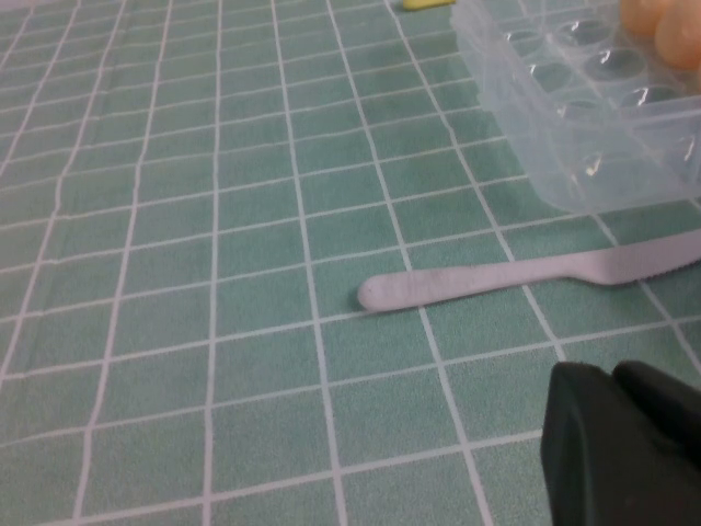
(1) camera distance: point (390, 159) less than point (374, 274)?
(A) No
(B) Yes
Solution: (A)
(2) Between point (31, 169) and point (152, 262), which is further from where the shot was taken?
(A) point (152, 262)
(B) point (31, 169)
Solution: (B)
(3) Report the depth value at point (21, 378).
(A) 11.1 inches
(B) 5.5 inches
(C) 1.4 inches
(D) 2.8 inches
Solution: (A)
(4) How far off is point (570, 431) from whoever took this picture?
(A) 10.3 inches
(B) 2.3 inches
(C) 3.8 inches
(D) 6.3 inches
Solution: (C)
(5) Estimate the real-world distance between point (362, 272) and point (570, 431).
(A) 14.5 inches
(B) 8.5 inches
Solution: (B)
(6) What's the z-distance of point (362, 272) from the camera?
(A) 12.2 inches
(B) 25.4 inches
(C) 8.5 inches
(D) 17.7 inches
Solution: (A)
